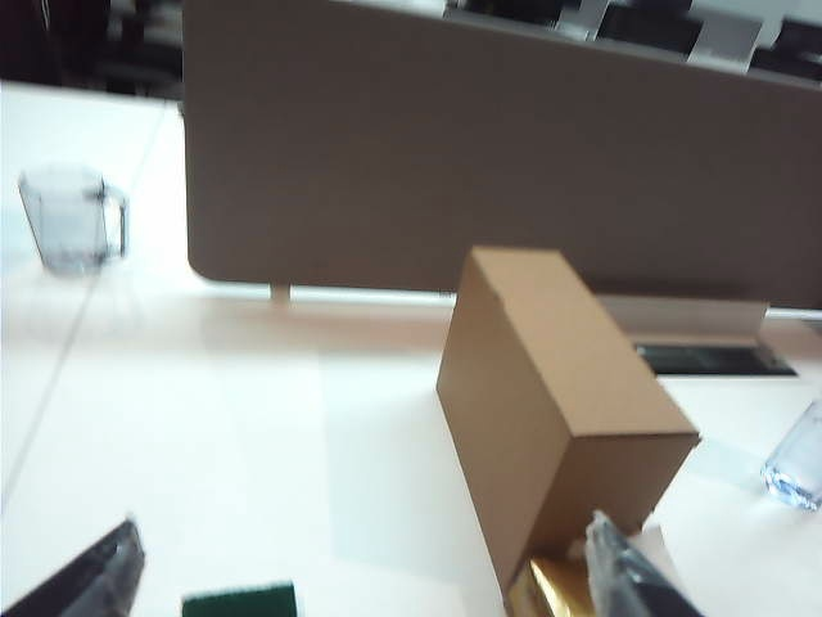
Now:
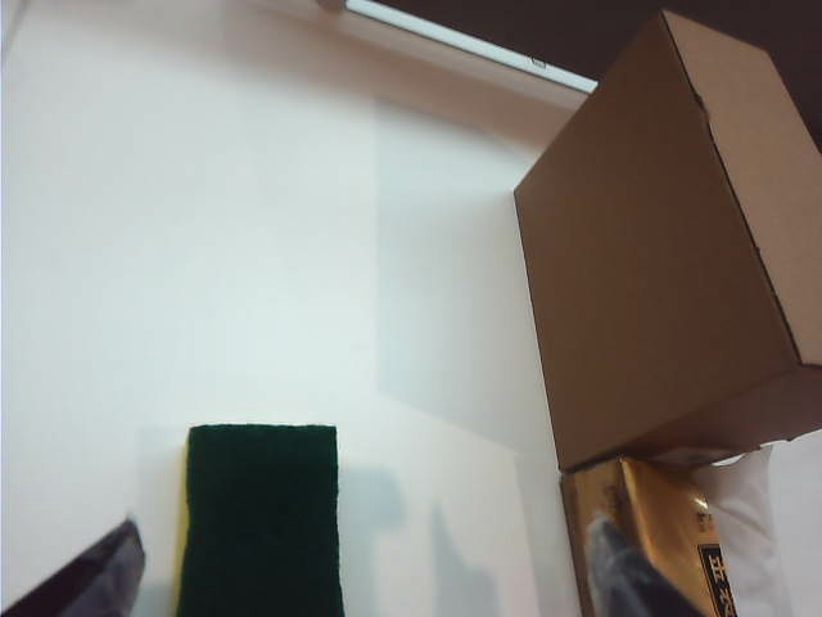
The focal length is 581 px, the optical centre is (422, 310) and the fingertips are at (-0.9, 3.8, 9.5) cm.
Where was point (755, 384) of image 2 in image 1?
[561, 462]
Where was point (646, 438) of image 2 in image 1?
[537, 536]
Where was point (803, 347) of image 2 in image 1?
[573, 427]
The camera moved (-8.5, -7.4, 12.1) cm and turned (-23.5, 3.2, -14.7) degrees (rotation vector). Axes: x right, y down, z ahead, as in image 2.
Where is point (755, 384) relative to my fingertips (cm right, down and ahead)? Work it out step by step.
Match in image 1: (561, 462)
Lens distortion: small
Without the rotation = (561, 462) rotated by (23.5, -3.2, 14.7) degrees = (512, 247)
Disparity in x = 512 − 755 = -243 px
Pixels from centre = 512 − 422 = 90 px
Depth = (focal length × move right − pixels from centre × move ahead) / disparity = (581 × (-8.5) − 90 × 12.1) / (-243) = (-4938.5 − 1089) / (-243) = -6027.5 / (-243) = 24.8 cm
Right of the camera = (x − centre x) × depth / focal length = (755 − 422) × 24.8 / 581 = 14.2 cm
Down from the camera = (y − centre y) × depth / focal length = (384 − 310) × 24.8 / 581 = 3.2 cm
From the fingertips = (right, down, depth) − fingertips = (14.2, 3.2, 24.8) − (-0.9, 3.8, 9.5) = (15.1, -0.6, 15.3) cm
Between the fingers? no
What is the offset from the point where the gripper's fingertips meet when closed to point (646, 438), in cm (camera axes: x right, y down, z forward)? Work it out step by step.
Match in image 1: (537, 536)
Lens distortion: small
Without the rotation = (537, 536) rotated by (23.5, -3.2, 14.7) degrees = (469, 305)
Disparity in x = 469 − 646 = -177 px
Pixels from centre = 469 − 422 = 47 px
Depth = (focal length × move right − pixels from centre × move ahead) / disparity = (581 × (-8.5) − 47 × 12.1) / (-177) = (-4938.5 − 568.7) / (-177) = -5507.2 / (-177) = 31.1 cm
Right of the camera = (x − centre x) × depth / focal length = (646 − 422) × 31.1 / 581 = 12.0 cm
Down from the camera = (y − centre y) × depth / focal length = (438 − 310) × 31.1 / 581 = 6.9 cm
From the fingertips = (right, down, depth) − fingertips = (12.0, 6.9, 31.1) − (-0.9, 3.8, 9.5) = (12.9, 3.1, 21.6) cm
Between the fingers? no
